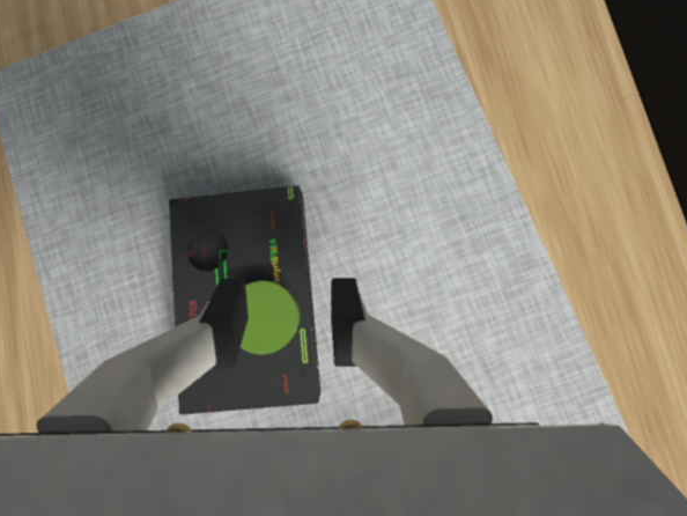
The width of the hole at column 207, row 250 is 0.021 m.
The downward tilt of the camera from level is 87°.
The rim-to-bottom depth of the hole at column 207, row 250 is 0.006 m.
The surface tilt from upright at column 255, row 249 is 90°.
